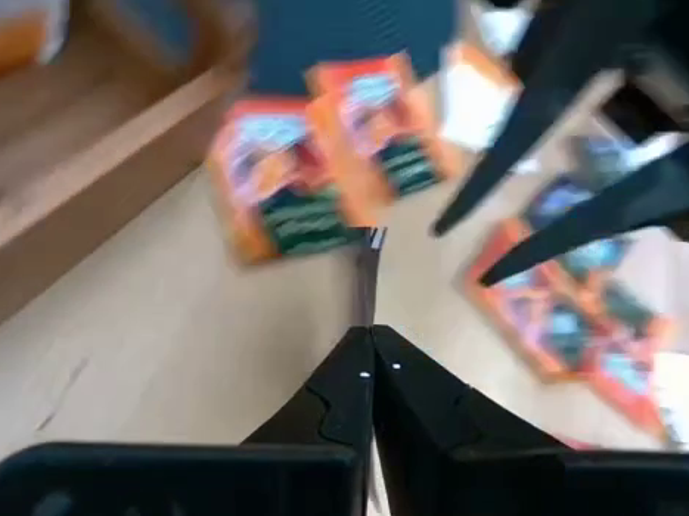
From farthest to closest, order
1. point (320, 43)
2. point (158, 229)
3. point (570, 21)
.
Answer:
point (320, 43) → point (158, 229) → point (570, 21)

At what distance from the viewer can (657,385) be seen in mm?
284

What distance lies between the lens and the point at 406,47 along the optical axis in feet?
0.963

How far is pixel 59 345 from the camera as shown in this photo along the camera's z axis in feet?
0.434

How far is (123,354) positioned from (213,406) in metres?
0.032

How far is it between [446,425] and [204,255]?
0.126 metres

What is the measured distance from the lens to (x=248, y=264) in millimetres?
178

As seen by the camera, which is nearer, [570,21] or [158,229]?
[570,21]

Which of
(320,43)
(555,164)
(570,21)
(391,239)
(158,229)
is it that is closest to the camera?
(570,21)

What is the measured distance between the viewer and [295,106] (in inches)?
8.70

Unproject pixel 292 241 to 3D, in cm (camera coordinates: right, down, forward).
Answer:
(-2.1, -0.7, 19.1)

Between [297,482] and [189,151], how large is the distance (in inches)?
5.68

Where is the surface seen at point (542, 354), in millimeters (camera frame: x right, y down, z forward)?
(97, 48, 242)

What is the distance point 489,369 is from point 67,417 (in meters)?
0.173

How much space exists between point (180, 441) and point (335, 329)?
70mm

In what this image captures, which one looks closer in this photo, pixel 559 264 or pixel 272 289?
pixel 272 289

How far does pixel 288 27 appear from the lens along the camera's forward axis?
0.242 m

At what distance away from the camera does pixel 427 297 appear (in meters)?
0.221

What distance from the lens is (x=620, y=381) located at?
10.51 inches

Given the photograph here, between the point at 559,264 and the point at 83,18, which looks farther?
the point at 559,264

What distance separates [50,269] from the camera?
0.422 ft

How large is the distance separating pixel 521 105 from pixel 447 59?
198 mm

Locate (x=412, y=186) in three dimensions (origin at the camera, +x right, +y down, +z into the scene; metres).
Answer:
(0.034, -0.036, 0.246)
